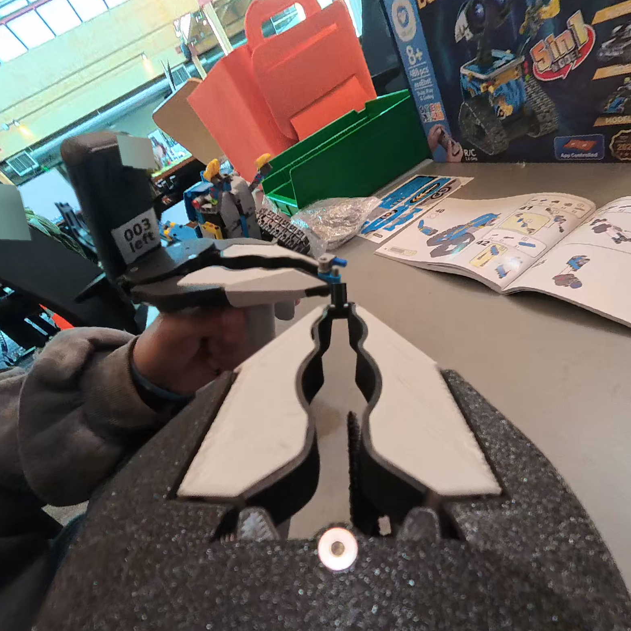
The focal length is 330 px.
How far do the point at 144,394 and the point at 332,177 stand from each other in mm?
426

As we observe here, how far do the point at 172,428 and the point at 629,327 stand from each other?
0.26 meters

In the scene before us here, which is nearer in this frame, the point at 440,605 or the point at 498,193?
the point at 440,605

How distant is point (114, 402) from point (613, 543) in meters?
0.33

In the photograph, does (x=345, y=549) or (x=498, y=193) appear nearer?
(x=345, y=549)

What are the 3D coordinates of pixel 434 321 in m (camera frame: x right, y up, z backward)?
(0.104, -0.006, -0.274)

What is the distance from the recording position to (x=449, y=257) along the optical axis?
12.06 inches

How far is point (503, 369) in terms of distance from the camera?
0.21m

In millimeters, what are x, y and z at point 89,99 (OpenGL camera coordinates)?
(-3257, 3138, -5353)

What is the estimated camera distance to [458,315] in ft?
0.87

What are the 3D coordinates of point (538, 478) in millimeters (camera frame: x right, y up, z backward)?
(45, -33, -60)

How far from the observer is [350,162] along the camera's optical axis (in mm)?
544

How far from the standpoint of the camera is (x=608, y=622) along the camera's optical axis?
0.04 m

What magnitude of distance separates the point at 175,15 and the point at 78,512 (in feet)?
22.82

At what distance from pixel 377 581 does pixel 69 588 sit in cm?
4.8

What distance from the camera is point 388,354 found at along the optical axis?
3.89 inches

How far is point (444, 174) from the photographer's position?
1.659 ft

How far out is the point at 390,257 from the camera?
0.39m

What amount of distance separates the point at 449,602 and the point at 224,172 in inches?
17.48

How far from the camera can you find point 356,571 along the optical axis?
0.05 metres
